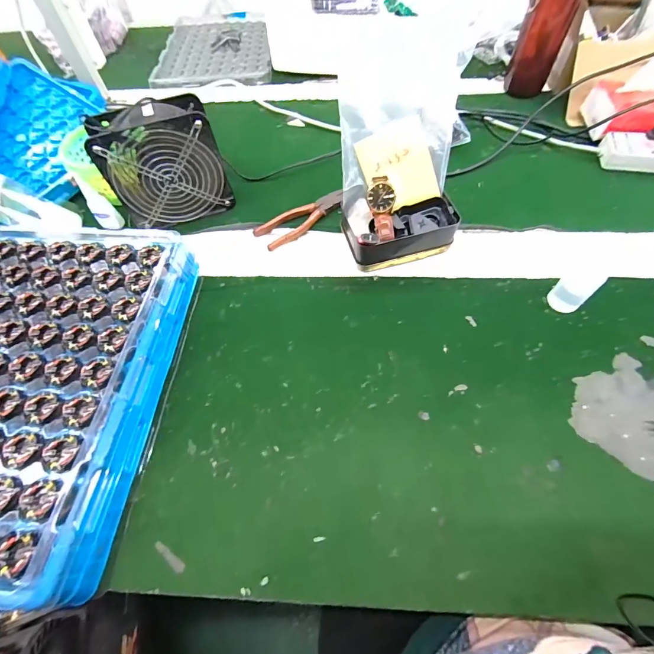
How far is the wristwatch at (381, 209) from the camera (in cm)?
45.1
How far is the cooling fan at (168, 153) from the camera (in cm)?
48.9
